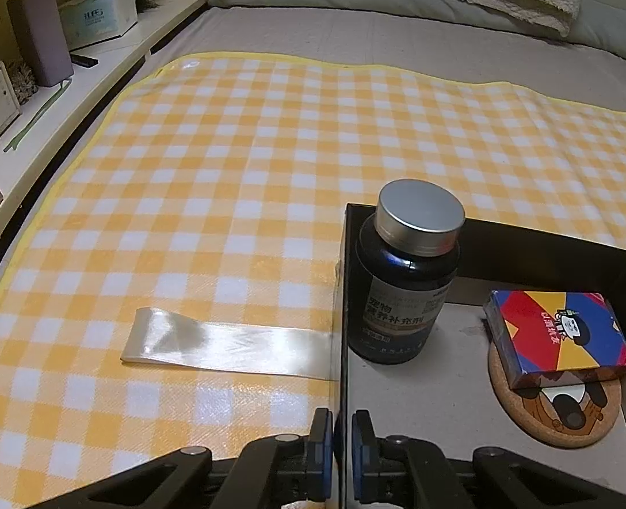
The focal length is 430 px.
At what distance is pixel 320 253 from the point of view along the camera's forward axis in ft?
0.973

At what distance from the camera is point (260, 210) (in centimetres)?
32.6

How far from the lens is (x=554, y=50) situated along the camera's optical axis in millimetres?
702

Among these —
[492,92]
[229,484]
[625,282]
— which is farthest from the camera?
[492,92]

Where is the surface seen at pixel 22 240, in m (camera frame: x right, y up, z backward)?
(-0.238, 0.021, -0.292)

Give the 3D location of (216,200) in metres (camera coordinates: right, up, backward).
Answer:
(-0.076, 0.044, -0.332)

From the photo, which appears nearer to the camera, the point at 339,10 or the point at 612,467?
the point at 612,467

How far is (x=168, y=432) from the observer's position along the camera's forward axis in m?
0.200

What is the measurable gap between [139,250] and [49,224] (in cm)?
9.8

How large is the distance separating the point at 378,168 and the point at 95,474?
324mm

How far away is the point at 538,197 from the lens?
37.2cm

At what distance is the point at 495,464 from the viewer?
0.079 metres

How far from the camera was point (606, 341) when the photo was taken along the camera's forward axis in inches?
8.73

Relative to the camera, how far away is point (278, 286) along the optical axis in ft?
0.897

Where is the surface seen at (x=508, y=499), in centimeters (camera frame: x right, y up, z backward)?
(3.6, -4.5, -6.4)

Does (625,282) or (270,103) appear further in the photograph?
(270,103)

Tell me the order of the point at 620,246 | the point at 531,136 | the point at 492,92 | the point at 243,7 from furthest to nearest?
1. the point at 243,7
2. the point at 492,92
3. the point at 531,136
4. the point at 620,246

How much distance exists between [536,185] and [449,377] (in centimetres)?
25.7

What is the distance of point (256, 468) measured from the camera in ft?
0.267

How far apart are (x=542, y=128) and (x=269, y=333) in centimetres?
42.1

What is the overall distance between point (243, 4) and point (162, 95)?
0.445 meters

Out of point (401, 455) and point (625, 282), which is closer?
point (401, 455)
